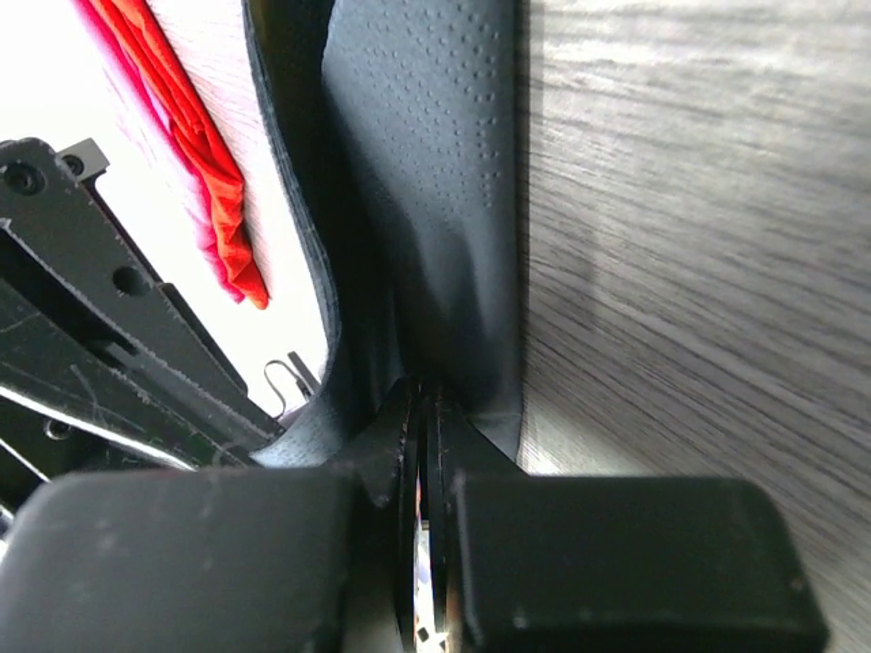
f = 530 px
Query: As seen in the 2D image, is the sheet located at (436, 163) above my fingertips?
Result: yes
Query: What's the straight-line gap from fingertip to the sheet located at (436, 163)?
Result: 75 mm
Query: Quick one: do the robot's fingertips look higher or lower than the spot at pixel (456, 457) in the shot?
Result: higher
